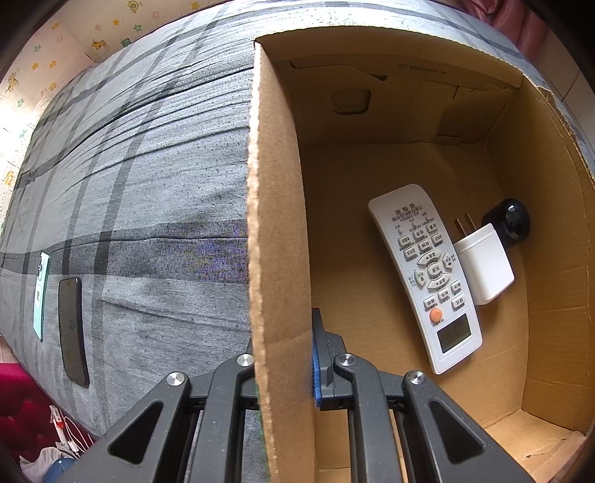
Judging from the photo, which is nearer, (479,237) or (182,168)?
(479,237)

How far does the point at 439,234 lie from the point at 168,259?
8.82 inches

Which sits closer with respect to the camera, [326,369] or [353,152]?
[326,369]

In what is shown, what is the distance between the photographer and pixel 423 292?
0.13 m

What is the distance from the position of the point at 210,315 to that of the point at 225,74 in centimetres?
33.3

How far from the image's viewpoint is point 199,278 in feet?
0.59

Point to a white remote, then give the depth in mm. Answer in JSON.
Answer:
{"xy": [427, 275], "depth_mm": 134}

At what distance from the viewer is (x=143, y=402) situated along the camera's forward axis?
51mm

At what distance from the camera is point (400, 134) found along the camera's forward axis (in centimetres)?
17.0

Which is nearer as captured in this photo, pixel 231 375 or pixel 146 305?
pixel 231 375

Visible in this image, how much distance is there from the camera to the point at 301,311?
8.1cm

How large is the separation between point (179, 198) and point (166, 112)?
0.18m

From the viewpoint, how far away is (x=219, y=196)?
0.647ft

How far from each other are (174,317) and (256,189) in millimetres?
162

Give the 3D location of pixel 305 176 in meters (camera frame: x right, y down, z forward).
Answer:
(0.010, -0.067, 0.184)

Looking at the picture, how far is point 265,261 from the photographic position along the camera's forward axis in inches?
2.46

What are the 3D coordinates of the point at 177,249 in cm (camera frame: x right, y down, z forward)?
(-10.5, -0.7, 19.1)

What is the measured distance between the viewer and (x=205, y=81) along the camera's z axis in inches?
10.14

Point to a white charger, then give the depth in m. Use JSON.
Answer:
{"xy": [487, 263], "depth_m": 0.120}

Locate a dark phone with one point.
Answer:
(73, 330)
